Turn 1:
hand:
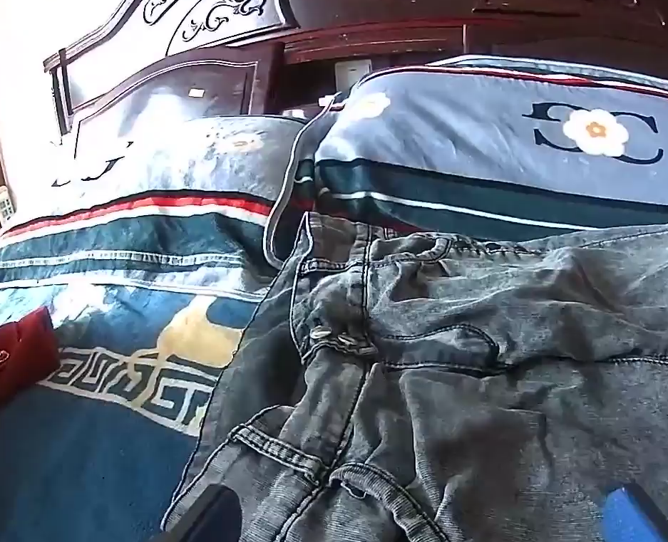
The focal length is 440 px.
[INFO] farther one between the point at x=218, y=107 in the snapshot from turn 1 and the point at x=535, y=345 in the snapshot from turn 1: the point at x=218, y=107 in the snapshot from turn 1
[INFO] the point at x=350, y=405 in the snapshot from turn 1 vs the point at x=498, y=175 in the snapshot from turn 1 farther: the point at x=498, y=175 in the snapshot from turn 1
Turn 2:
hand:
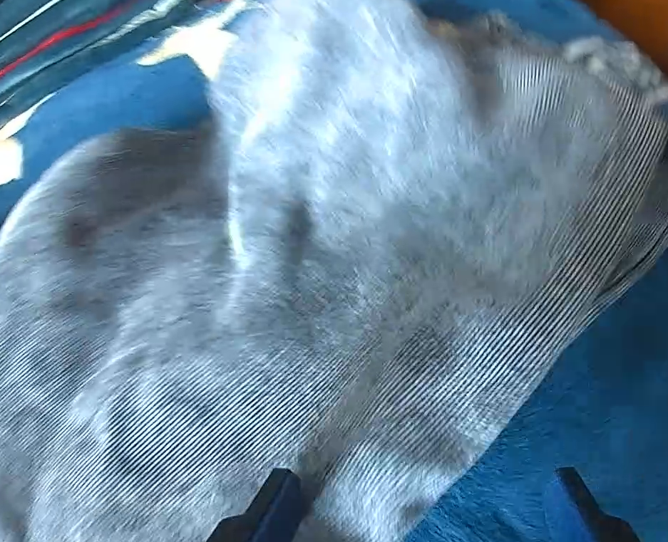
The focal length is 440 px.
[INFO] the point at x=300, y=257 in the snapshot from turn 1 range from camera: 40.6 centimetres
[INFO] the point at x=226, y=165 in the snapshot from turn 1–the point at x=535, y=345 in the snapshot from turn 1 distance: 40.8 centimetres
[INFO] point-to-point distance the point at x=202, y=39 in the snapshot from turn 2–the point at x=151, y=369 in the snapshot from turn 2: 18.9 centimetres
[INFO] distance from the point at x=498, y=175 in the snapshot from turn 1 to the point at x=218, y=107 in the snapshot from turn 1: 60.9 centimetres
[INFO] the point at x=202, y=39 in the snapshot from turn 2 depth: 22.0 centimetres
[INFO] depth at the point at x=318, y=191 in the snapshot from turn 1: 50.4 centimetres
